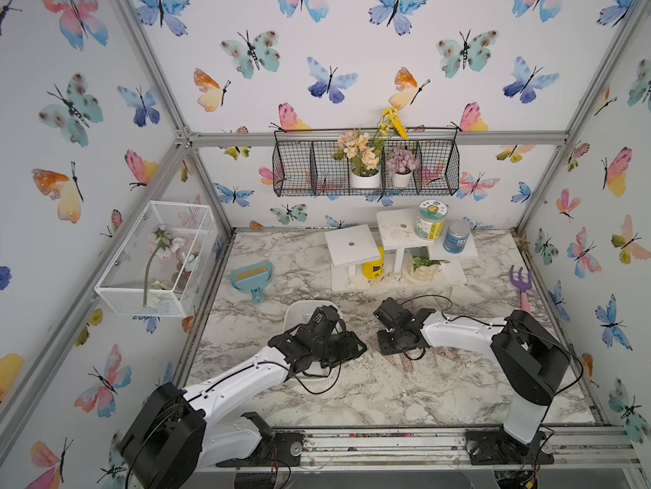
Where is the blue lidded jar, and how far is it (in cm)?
(457, 232), 89.4 cm
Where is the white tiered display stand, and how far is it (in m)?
(393, 257), 1.030 m
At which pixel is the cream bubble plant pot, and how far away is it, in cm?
(423, 269), 100.4 cm
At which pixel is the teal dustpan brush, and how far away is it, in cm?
(252, 277), 106.8 cm
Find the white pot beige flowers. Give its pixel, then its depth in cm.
(361, 176), 92.0 cm
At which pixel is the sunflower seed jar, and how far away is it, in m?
(429, 226), 0.845 m
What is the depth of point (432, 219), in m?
0.832
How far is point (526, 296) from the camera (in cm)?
102.6
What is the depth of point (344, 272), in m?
1.076
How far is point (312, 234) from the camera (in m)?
1.232
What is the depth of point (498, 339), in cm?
49.8
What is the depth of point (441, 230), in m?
0.879
